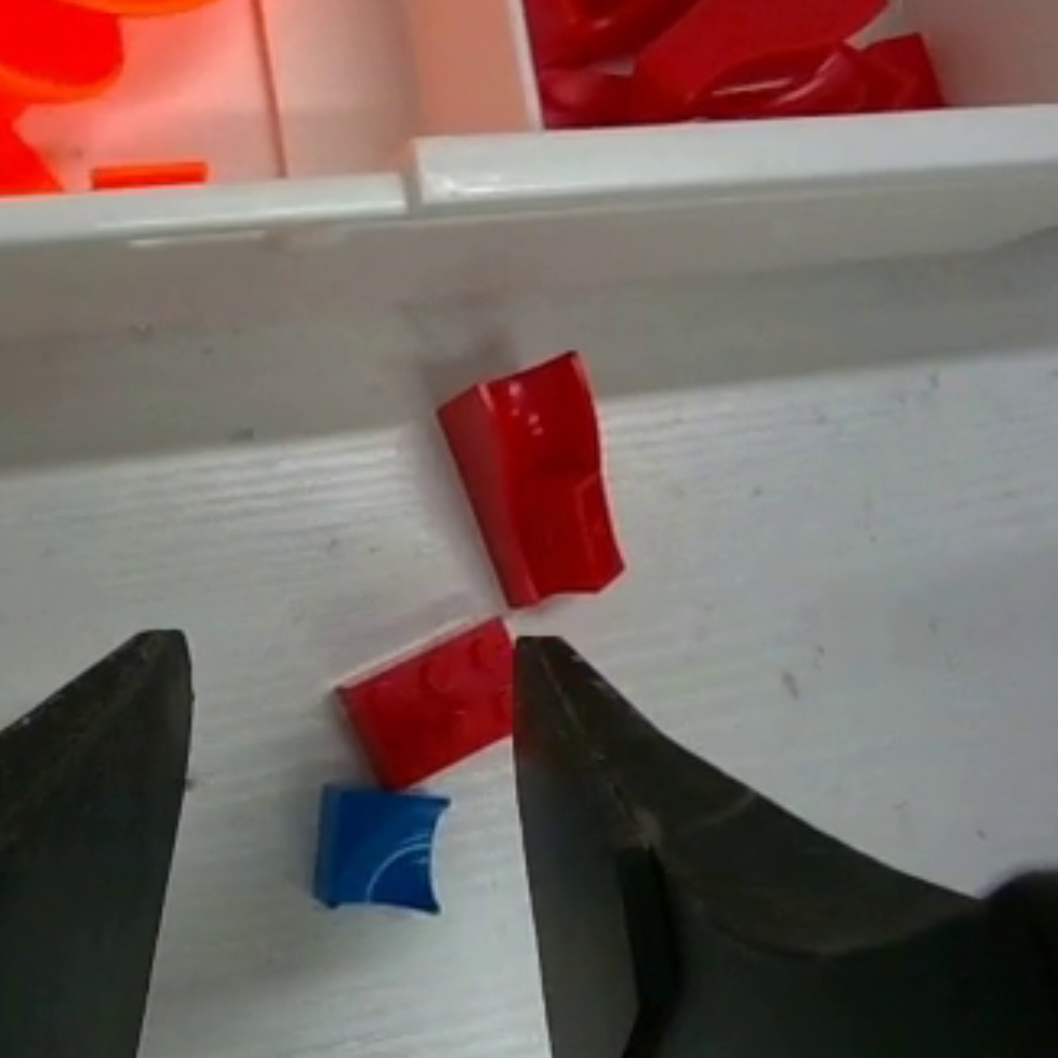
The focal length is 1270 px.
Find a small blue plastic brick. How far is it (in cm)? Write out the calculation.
Position in the image: (378, 838)
Edge pixels: (320, 845), (430, 855)
Apparent span = √((430 - 320)² + (855 - 845)²) = 110 px
True span ≈ 1.5 cm
Distance from the camera = focal length · true span / apparent span = 1270 · 1.5 / 110 = 17.3 cm
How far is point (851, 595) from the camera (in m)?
0.202
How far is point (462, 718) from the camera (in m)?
0.173
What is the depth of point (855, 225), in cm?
16.8
